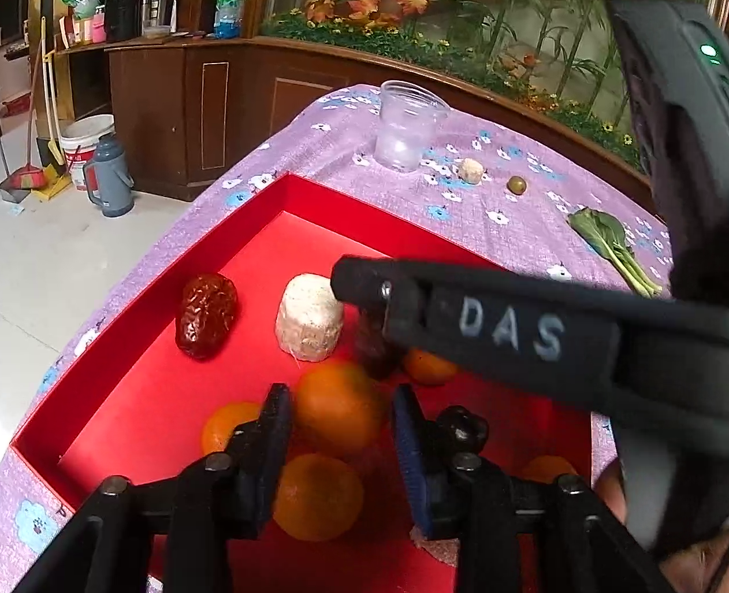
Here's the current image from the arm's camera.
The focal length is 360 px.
Input: What's the depth of the plastic cup at (x=407, y=124) in this frame in centimetres? Tell me briefly.
Output: 33.4 cm from the camera.
Input: Next: the red tray at (x=141, y=373) or the green fruit at (x=515, y=184), which is closer to the camera? Answer in a sentence.
Output: The closer one is the red tray.
Input: i need the depth for the wrinkled date at (x=205, y=315)
[centimetres] Answer in a sentence.
Output: The wrinkled date at (x=205, y=315) sits about 15.1 cm away.
Input: How far away from the viewer does the white chunk at (x=470, y=170) sit in centimetres? Tell me briefly.
Output: Approximately 38.6 cm.
Input: How far back from the lens is the orange at (x=337, y=407) in centimetres? Answer in a sentence.
Output: It's about 12.0 cm away.
Input: What's the camera-distance offset of the spot at (x=80, y=176) beyond the spot at (x=270, y=345) in centimetres? Answer in a sentence.
Output: Depth difference is 104.1 cm.
Input: in the picture how much farther away the spot at (x=116, y=99) is than the spot at (x=270, y=325)
[centimetres] Tell me briefly.
Output: Approximately 88.9 cm.
Input: Is the camera more than 8 cm away from the spot at (x=180, y=319)?
Output: Yes.
